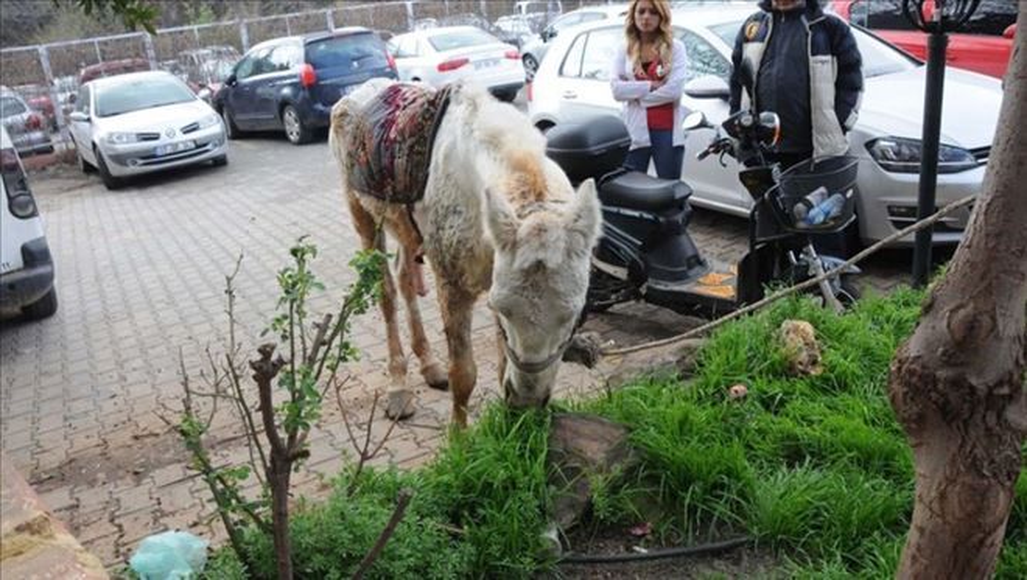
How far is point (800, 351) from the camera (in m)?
4.02
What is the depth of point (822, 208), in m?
4.39
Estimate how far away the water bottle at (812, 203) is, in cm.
441.4
